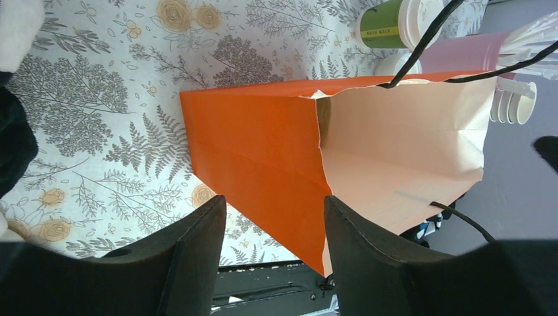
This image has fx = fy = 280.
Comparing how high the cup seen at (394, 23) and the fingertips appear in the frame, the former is higher.
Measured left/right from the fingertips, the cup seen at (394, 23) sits 17.3 cm right.
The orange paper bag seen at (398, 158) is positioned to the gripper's right.
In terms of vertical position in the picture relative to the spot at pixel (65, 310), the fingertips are further up.
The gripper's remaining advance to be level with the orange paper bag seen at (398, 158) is 14.2 cm.
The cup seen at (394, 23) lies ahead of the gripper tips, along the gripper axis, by 34.8 cm.
